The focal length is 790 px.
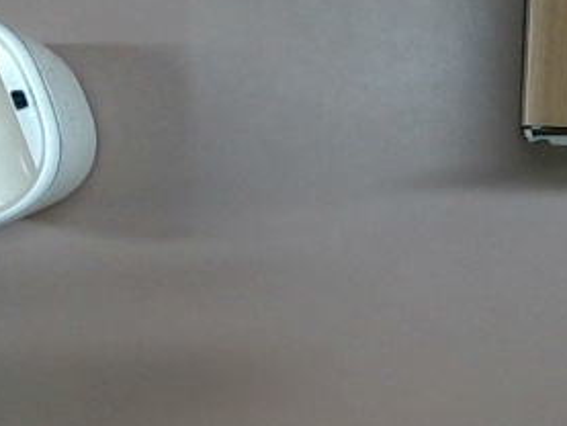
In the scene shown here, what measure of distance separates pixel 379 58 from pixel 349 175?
9.3cm

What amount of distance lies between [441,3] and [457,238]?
0.182 metres

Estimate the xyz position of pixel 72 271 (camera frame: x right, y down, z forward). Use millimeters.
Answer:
(-168, 46, 630)

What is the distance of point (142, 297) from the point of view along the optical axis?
63.1 centimetres

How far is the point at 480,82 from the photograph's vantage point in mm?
608

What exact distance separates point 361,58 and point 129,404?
1.091ft

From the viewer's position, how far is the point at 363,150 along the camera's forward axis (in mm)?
615

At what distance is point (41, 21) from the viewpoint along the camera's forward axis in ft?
2.001

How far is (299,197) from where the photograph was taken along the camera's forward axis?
62.0 cm

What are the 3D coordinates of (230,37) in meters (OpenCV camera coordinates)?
(-0.041, -0.135, 0.608)

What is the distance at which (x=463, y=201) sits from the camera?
61.8 centimetres

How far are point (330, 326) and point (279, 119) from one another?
6.65 inches

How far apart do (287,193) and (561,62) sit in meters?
0.225

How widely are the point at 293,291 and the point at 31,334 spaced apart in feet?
0.703

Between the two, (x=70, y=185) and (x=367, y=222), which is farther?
(x=367, y=222)

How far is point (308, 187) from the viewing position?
61.9cm

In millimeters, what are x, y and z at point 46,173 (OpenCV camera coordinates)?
(-151, -25, 503)

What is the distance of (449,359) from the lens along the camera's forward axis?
0.631 meters

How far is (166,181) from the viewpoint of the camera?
62.1 cm

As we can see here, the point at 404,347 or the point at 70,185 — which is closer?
the point at 70,185
